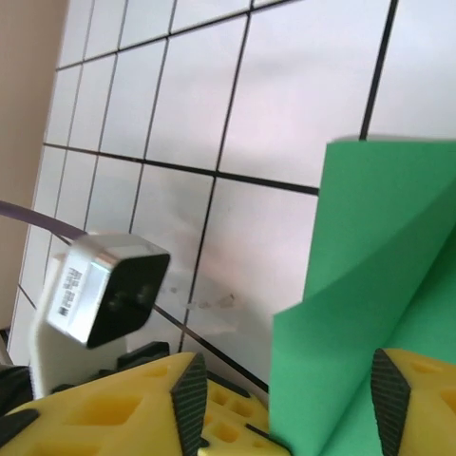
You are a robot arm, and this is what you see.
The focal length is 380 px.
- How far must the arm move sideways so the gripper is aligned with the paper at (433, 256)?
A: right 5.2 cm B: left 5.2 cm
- A
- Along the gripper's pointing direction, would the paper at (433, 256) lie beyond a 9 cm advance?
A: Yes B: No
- B
